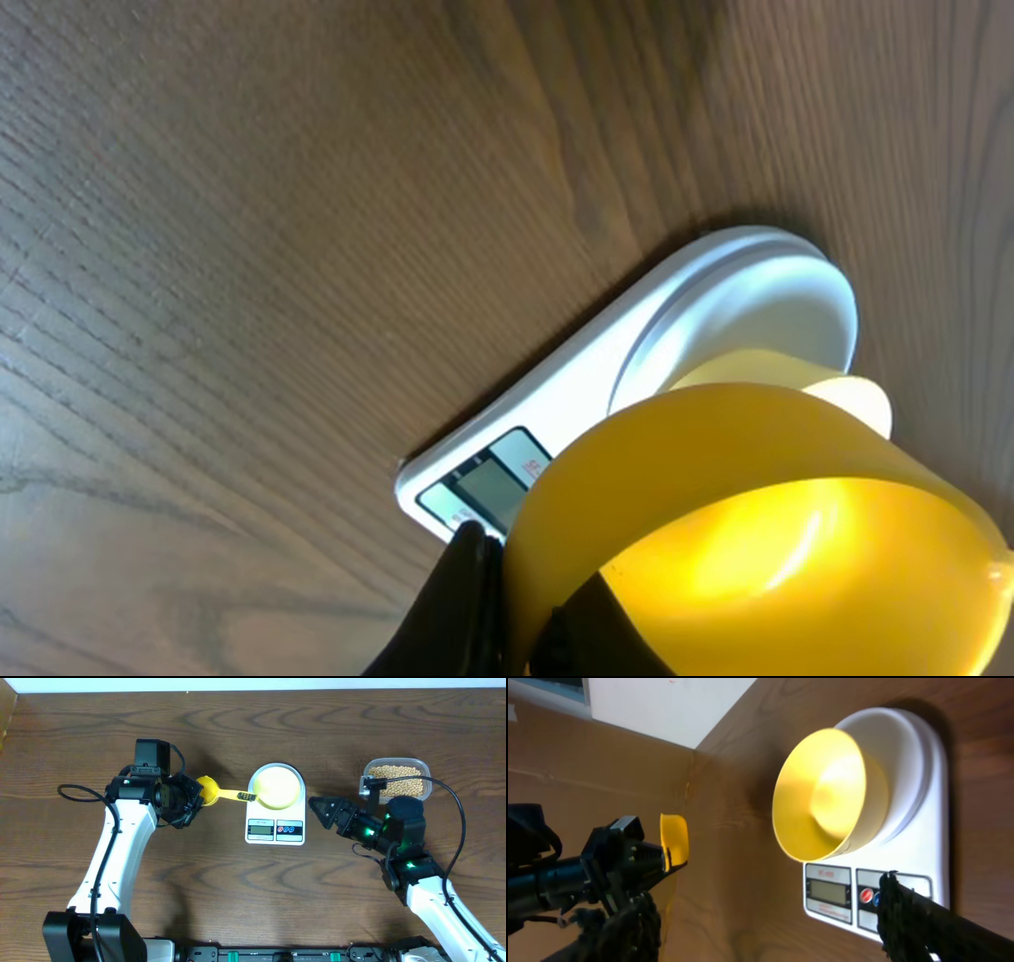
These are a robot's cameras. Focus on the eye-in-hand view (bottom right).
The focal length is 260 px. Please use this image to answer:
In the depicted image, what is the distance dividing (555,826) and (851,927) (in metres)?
0.85

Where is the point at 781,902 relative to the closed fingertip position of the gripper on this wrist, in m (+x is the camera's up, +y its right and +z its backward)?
(-0.086, 0.034, -0.276)

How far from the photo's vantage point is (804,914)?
328 millimetres

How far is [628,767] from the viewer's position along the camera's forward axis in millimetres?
865

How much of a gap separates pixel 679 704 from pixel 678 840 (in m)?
0.56

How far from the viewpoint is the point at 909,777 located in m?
0.19

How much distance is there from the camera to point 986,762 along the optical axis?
0.621 feet

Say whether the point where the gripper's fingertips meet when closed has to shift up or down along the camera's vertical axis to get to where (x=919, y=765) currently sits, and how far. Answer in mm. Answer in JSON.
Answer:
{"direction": "up", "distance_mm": 75}

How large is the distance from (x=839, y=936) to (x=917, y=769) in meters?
0.19

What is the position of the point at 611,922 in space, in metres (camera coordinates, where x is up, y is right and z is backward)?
(-0.031, -0.044, -0.076)

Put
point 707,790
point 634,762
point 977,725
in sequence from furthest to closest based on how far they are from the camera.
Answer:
point 634,762, point 707,790, point 977,725

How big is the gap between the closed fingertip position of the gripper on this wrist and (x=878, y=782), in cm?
14.8

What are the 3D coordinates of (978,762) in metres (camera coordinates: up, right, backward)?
(0.043, 0.168, -0.194)

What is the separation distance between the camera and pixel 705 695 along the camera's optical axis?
2.192 feet

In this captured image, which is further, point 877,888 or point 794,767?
point 794,767

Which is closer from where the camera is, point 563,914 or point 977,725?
point 977,725

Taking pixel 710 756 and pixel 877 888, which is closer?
pixel 877 888

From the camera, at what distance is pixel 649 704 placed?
2.392ft

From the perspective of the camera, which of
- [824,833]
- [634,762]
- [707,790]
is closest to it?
[824,833]

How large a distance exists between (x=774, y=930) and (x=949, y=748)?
12.16 inches

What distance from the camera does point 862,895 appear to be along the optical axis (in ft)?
0.79

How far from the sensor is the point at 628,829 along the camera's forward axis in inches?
13.62

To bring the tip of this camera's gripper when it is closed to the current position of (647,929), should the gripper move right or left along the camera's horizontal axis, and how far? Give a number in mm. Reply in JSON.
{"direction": "left", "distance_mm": 39}

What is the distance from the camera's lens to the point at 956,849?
7.73 inches

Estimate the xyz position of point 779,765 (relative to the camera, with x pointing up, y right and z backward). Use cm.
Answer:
(9.2, 3.6, -44.3)

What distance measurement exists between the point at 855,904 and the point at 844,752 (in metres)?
0.14

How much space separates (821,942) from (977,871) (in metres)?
0.18
